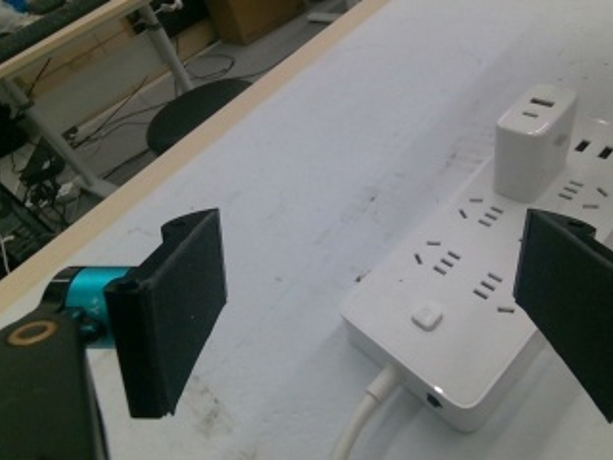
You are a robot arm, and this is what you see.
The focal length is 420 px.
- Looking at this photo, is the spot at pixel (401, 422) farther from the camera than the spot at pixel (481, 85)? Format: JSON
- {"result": false}
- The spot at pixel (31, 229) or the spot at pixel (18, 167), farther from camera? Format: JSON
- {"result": "spot at pixel (18, 167)"}
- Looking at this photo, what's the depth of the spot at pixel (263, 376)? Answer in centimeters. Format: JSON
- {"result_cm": 24.2}
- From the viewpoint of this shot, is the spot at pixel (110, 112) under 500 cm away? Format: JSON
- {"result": true}
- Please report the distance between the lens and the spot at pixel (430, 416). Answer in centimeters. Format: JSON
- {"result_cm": 20.0}
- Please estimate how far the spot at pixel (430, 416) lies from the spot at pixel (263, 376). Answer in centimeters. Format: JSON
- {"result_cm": 9.6}
